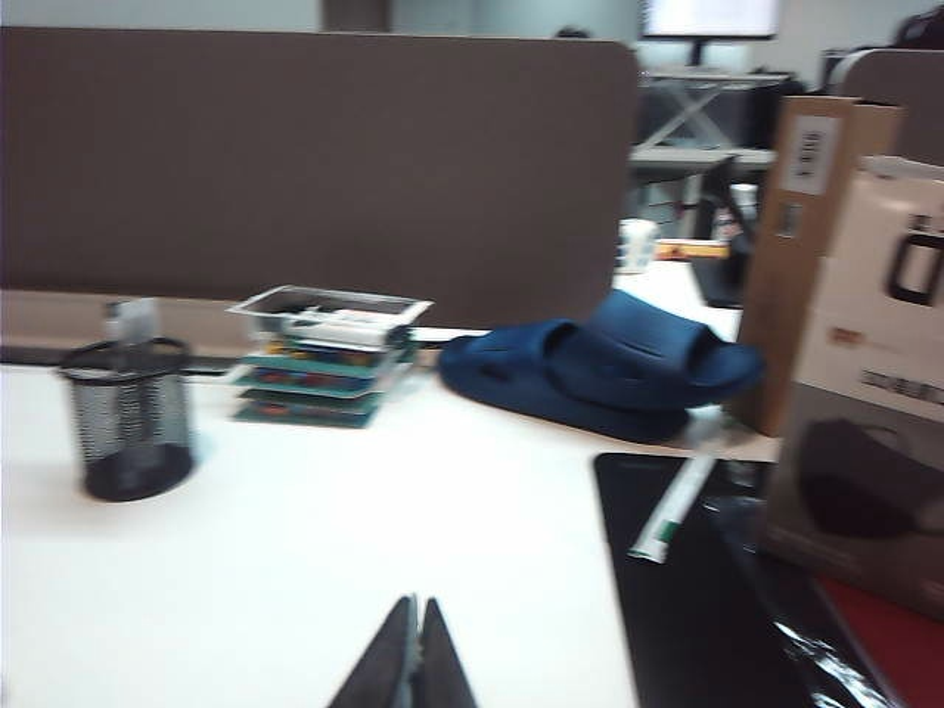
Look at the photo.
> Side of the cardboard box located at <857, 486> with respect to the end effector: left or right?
right
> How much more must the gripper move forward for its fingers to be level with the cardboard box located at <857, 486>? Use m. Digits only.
0.243
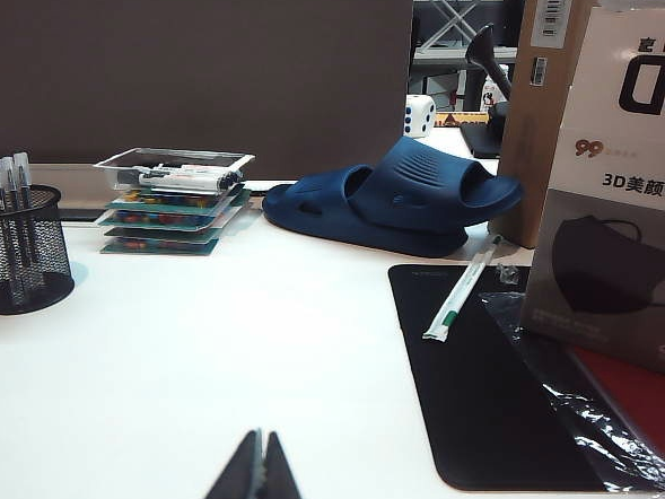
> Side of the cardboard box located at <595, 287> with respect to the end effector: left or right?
right
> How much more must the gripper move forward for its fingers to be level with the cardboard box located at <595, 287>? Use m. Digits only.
0.256
